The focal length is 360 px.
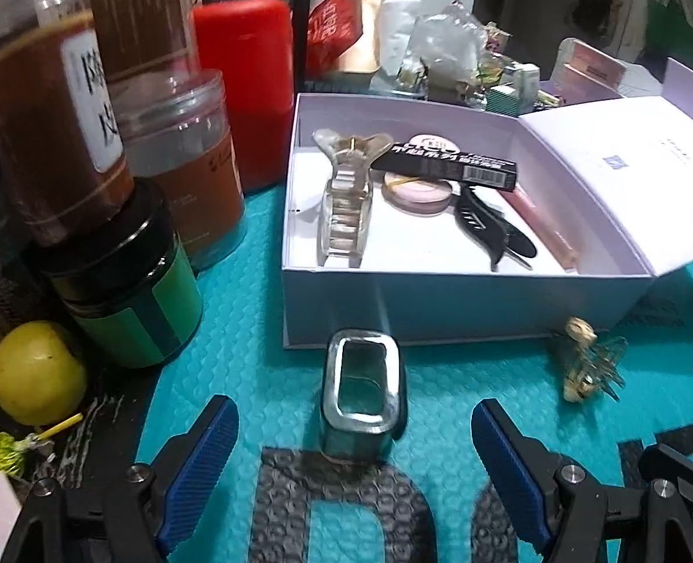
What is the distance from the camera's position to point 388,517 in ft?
0.418

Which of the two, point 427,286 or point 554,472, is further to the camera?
point 427,286

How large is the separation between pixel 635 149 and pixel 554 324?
20.2 centimetres

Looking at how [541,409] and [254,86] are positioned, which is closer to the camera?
[541,409]

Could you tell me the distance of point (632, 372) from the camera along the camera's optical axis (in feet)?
0.594

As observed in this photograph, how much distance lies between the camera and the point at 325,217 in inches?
8.66

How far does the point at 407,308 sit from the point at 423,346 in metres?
0.036

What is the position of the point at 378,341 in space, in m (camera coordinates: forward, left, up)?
(0.139, -0.013, -0.024)

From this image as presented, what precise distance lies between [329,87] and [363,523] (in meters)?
0.401

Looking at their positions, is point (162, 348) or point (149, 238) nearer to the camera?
point (149, 238)

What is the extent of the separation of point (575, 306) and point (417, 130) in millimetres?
223

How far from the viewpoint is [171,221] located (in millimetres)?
155

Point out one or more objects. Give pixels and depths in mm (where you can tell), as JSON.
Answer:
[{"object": "small silver-rimmed rectangular bottle", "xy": [365, 396]}, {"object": "open white box", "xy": [461, 306], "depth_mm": 165}, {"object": "lemon", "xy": [38, 373]}, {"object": "red tin", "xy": [249, 87], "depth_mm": 214}, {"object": "black carton", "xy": [449, 165], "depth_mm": 257}, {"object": "green jar", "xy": [134, 289], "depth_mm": 136}]

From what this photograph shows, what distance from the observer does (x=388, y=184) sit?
266 mm

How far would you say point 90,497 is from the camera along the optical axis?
0.189ft

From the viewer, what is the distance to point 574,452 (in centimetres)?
14.6

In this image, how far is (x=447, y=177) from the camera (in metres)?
0.264

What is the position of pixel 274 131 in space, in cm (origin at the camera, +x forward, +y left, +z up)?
(25.2, 5.5, 11.5)
